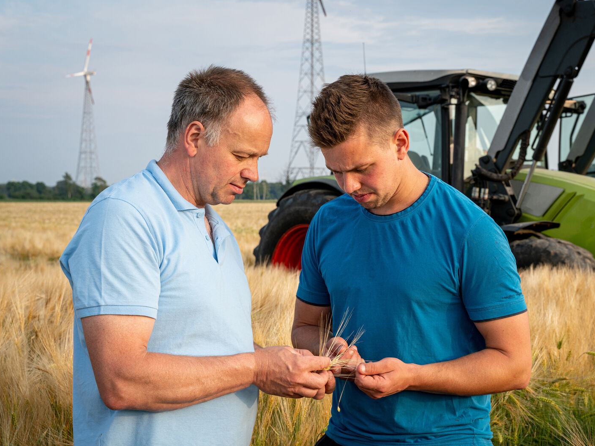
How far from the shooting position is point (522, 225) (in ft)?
18.7

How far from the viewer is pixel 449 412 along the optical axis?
5.52ft

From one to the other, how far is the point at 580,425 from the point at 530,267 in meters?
2.72

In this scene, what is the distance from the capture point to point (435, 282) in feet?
5.51

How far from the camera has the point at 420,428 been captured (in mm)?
1675

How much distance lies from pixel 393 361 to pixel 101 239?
0.83 meters

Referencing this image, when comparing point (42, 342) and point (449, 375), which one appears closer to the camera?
point (449, 375)

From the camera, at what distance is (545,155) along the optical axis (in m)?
7.28

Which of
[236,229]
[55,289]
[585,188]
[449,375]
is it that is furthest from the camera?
[236,229]

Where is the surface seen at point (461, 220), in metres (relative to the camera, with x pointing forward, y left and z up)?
(1.70, -0.48, 0.01)

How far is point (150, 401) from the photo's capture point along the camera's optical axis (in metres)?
1.47

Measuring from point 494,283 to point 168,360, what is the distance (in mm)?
908

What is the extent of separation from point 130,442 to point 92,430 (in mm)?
113

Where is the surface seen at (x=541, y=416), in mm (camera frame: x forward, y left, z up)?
(3052, -1320, -1044)

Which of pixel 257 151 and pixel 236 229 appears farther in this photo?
pixel 236 229

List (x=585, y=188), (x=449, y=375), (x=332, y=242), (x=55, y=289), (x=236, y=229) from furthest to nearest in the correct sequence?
1. (x=236, y=229)
2. (x=585, y=188)
3. (x=55, y=289)
4. (x=332, y=242)
5. (x=449, y=375)

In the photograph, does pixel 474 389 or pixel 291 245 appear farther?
pixel 291 245

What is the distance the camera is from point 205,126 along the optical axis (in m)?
1.76

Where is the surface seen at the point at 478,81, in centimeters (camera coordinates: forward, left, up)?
(597, -187, 146)

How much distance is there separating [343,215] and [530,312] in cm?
271

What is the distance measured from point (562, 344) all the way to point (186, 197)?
8.94 ft

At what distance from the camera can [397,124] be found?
5.97 feet

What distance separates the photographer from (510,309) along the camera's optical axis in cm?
161
